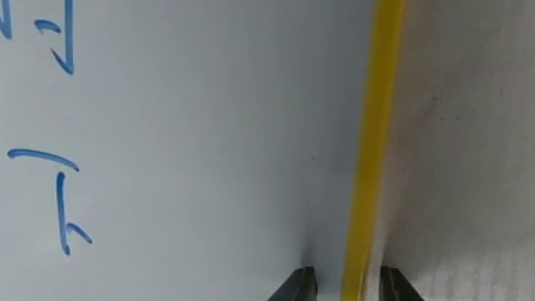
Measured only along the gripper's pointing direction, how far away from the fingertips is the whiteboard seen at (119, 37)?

3.7 cm.

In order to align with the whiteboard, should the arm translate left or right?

Left.

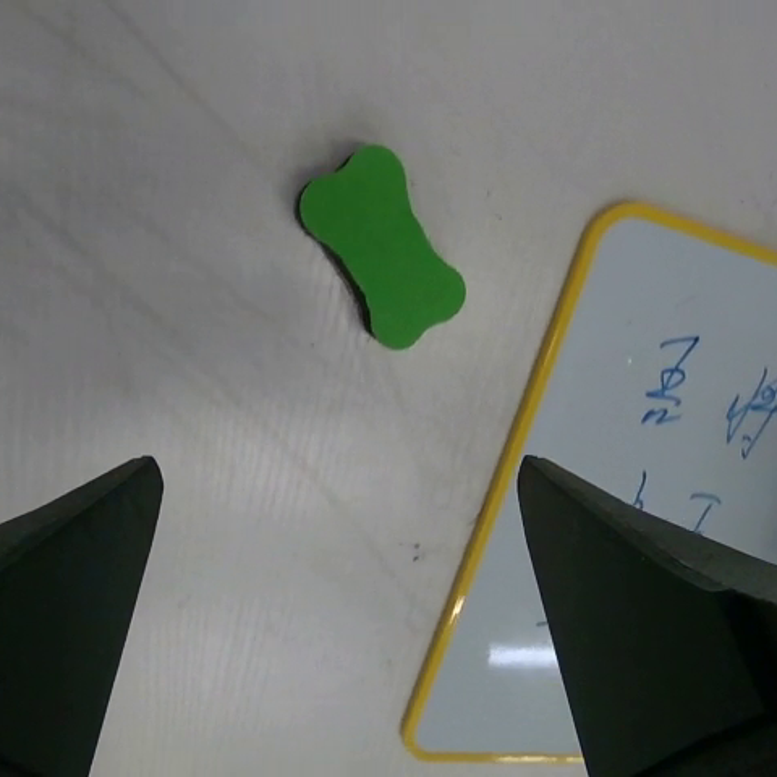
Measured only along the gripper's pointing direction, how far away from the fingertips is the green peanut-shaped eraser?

12.0 cm.

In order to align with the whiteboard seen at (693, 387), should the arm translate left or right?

Right.

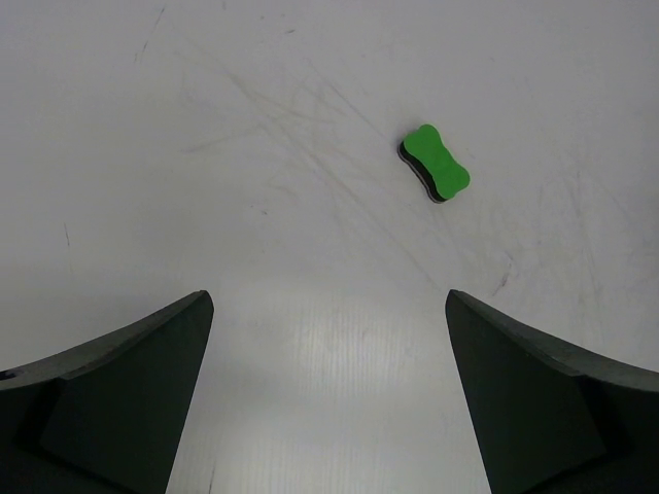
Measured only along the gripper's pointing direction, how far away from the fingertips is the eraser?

23.5 cm.

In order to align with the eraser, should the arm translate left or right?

Right.

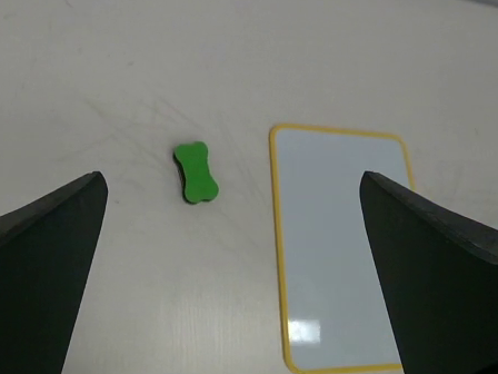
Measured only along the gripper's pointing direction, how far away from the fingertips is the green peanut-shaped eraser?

19.0 cm.

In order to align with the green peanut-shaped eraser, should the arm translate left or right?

Left.

